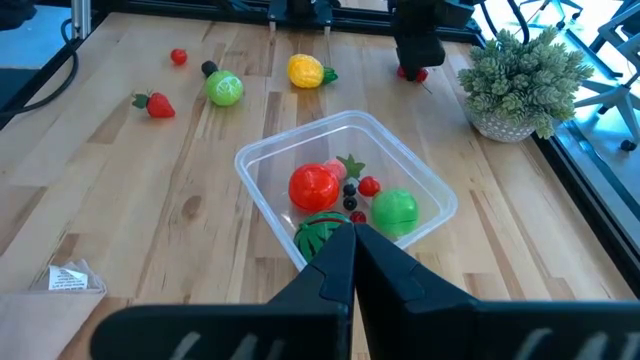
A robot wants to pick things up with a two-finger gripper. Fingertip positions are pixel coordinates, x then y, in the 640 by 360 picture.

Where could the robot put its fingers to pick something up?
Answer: [[285, 77], [339, 79]]

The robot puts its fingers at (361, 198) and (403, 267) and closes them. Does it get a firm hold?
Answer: Yes

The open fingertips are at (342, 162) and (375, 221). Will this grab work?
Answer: No

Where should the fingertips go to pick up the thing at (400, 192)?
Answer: [[374, 193], [441, 243]]

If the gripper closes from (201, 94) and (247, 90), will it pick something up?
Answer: Yes

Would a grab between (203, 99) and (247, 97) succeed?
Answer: Yes

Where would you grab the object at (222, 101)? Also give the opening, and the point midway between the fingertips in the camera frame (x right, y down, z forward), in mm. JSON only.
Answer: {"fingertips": [[199, 99], [249, 95]], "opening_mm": 71, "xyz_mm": [-147, -121, 468]}

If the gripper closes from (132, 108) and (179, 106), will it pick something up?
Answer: Yes

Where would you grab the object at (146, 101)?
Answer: [[132, 111], [178, 111]]

